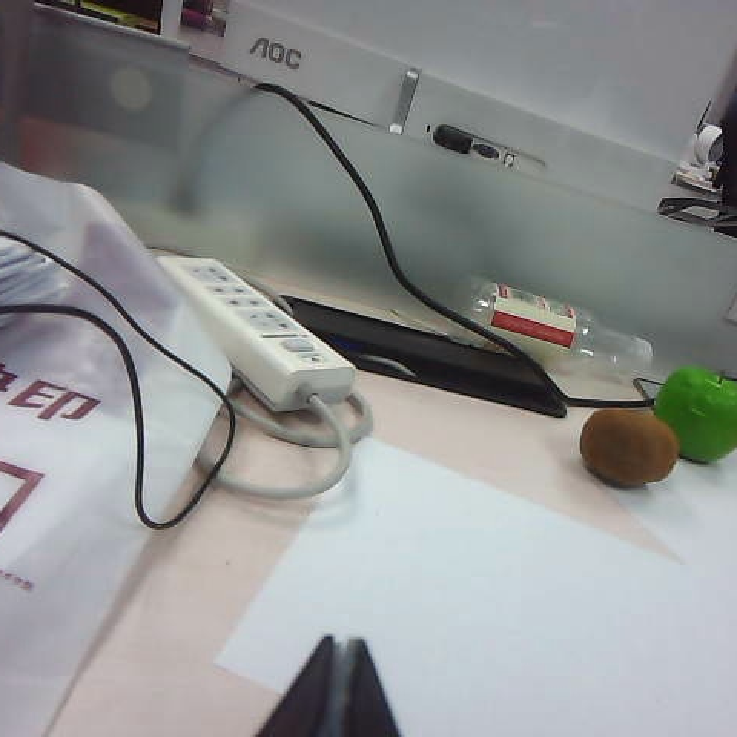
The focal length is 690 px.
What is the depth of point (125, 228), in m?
0.467
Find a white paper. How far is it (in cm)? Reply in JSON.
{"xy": [508, 621], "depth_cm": 36.0}
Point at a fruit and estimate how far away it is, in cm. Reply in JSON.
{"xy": [710, 410], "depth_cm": 56.8}
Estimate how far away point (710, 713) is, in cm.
34.5
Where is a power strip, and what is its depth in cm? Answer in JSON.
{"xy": [286, 367], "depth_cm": 43.5}
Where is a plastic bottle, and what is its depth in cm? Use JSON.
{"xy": [559, 333], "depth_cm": 65.4}
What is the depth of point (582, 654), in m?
0.354
